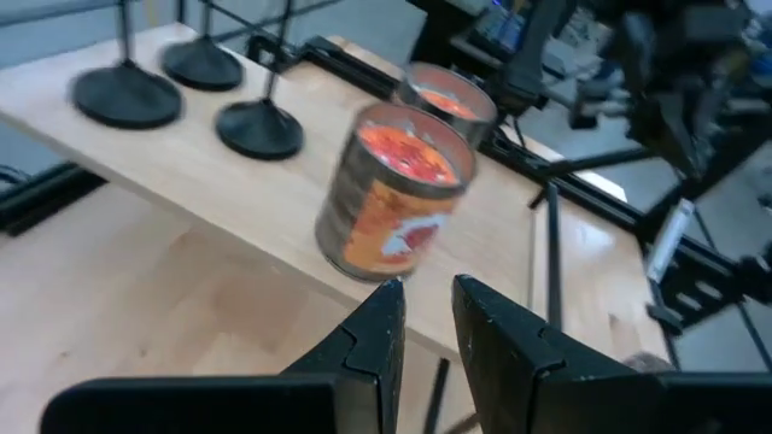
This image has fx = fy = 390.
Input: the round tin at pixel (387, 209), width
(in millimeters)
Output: 67 millimetres.
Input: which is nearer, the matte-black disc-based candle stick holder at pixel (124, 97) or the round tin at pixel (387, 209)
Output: The round tin.
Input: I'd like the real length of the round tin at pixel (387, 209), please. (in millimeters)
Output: 112 millimetres.
